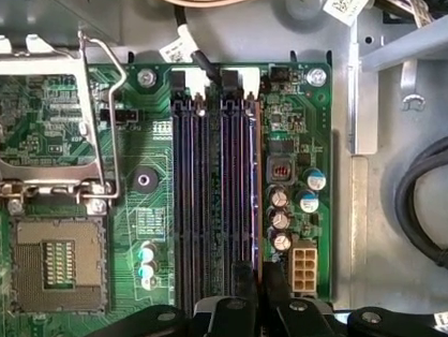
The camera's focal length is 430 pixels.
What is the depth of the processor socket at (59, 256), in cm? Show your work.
Actual size ≈ 4.0 cm
Edges: (59, 219), (59, 311)
Size in the image = 311 - 219 = 92 px
Depth = focal length · actual size / size in the image = 430 · 4.0 / 92 = 18.7 cm
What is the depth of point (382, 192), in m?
0.196
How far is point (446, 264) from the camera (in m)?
0.185
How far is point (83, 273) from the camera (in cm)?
18.2
